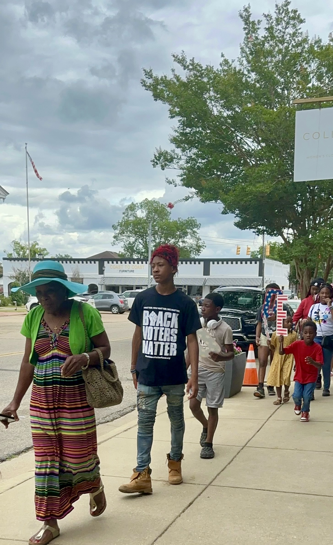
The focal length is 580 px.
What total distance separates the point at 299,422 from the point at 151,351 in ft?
10.9

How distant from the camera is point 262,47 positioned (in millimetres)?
18062

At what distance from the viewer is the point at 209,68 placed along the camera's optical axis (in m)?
18.3

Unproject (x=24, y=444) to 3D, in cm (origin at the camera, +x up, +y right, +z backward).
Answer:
(-199, -164, -673)

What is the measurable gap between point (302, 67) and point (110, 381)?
1606 cm

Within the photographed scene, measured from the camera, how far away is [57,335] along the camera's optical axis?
149 inches

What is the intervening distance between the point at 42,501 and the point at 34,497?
42 centimetres

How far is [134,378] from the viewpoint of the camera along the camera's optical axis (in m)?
4.82

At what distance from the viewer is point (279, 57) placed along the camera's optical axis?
18141 millimetres

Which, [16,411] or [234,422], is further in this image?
[234,422]

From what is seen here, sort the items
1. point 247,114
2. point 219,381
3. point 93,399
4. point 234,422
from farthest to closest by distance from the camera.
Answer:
point 247,114
point 234,422
point 219,381
point 93,399

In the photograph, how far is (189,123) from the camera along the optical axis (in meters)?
18.3

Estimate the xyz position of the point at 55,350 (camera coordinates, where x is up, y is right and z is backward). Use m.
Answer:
(-0.50, -0.72, -3.75)

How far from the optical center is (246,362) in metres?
10.1

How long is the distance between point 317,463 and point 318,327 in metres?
4.00

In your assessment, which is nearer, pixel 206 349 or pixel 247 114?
pixel 206 349

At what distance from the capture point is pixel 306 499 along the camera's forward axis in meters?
4.41

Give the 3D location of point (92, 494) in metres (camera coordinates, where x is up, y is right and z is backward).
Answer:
(-1.49, -0.50, -3.91)

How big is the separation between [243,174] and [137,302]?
13.7m

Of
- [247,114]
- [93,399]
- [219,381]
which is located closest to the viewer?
[93,399]

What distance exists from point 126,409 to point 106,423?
1106 millimetres

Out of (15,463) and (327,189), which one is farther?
(327,189)

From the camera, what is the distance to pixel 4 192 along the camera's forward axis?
42688 mm
